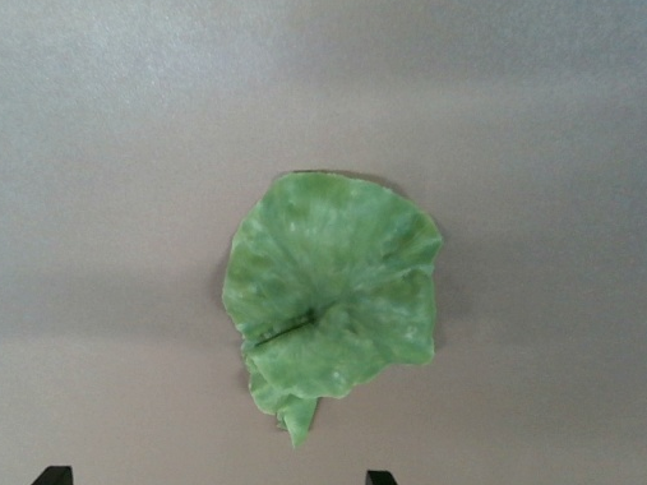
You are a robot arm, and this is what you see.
Determine the physical width of the lettuce. Use centimeters. Just the number.
Answer:
10.8
In this picture, how far from the camera is the lettuce (centimeters)? Just the number.
Answer:
23.7
